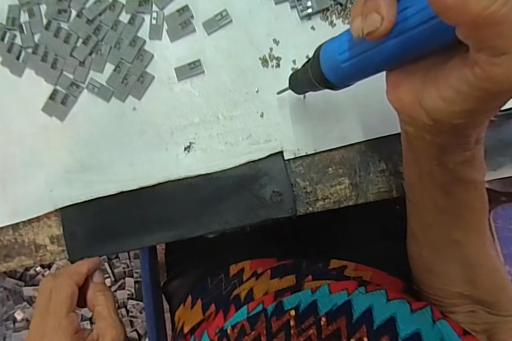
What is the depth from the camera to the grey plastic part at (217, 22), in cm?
31.0
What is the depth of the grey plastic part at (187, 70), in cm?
30.9
